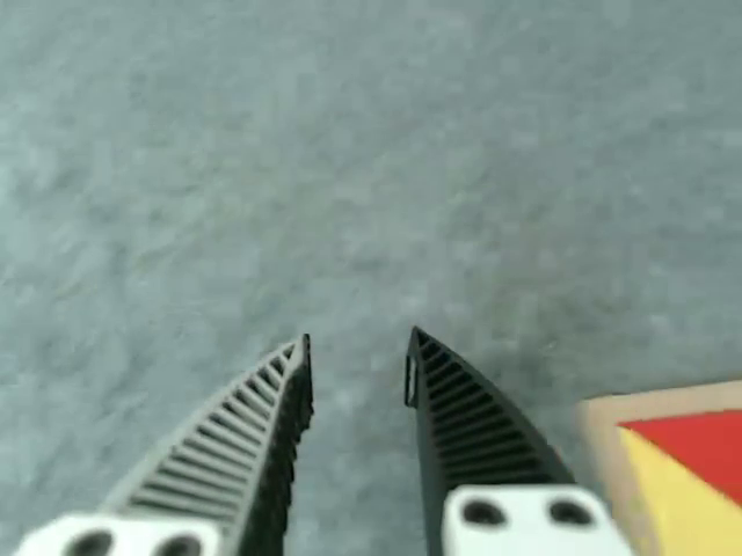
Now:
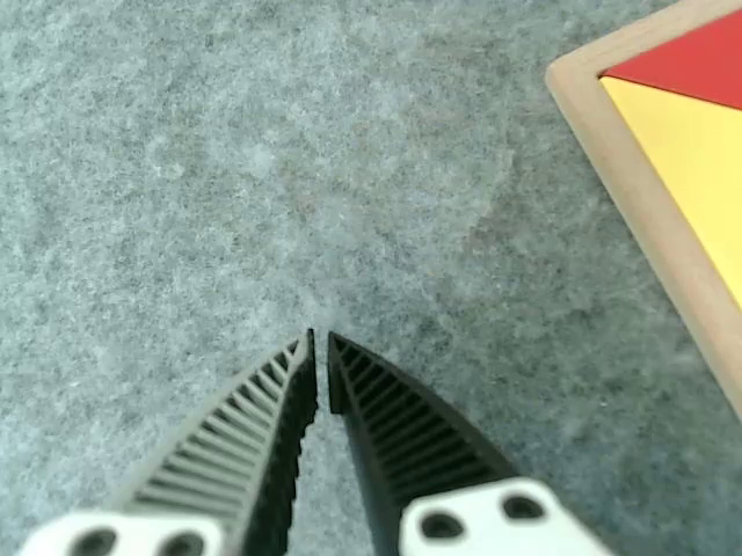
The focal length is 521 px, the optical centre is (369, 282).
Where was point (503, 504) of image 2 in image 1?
on the gripper
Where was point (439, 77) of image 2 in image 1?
hidden
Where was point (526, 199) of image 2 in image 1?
hidden
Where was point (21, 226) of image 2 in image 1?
[97, 386]
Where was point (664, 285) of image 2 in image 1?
out of view
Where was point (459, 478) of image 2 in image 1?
on the gripper
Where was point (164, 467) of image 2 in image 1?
on the gripper
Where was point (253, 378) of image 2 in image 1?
on the gripper
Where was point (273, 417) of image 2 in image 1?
on the gripper
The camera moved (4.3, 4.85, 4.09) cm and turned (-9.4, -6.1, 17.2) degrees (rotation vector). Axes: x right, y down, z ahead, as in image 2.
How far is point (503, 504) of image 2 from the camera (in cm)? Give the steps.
Match in image 1: it moves with the camera, so can't triangulate
Estimated depth ≈ 7.5 cm
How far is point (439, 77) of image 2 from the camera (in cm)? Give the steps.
Match in image 1: hidden, so can't triangulate
Estimated depth ≈ 15.3 cm
